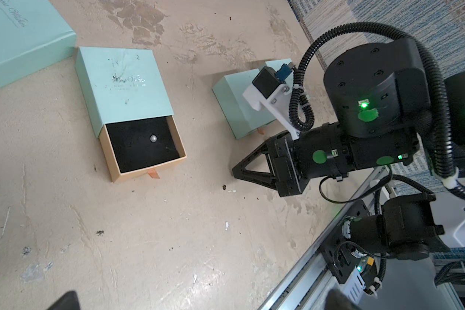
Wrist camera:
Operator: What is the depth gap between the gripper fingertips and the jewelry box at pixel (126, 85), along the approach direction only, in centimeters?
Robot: 22.2
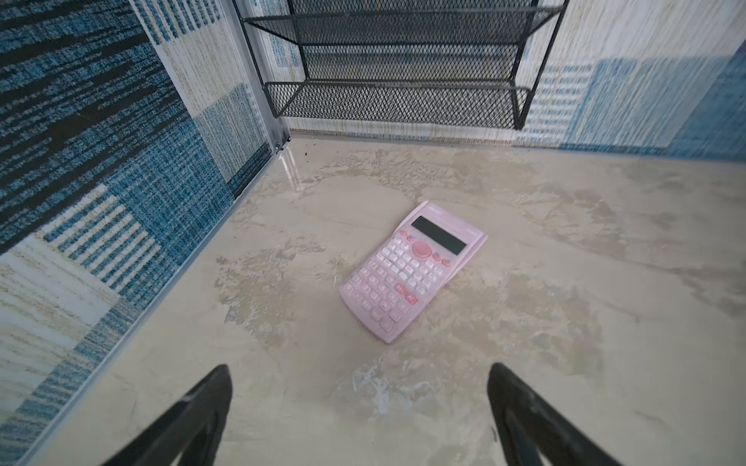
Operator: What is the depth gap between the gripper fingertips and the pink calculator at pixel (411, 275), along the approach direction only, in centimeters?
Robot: 14.8
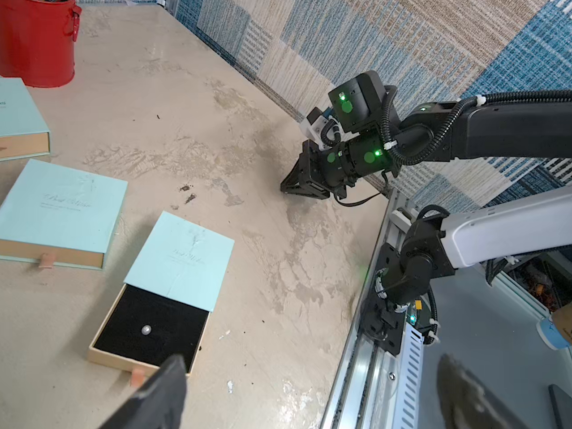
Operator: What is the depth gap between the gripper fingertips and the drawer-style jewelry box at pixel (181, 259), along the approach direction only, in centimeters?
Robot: 20.2
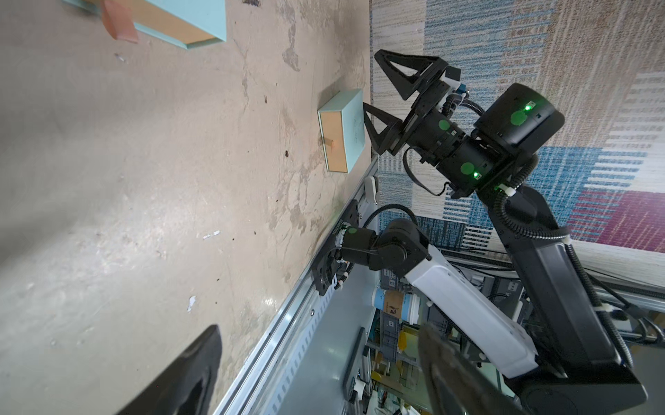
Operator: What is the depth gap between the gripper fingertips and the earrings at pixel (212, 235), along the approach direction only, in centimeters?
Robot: 9.1
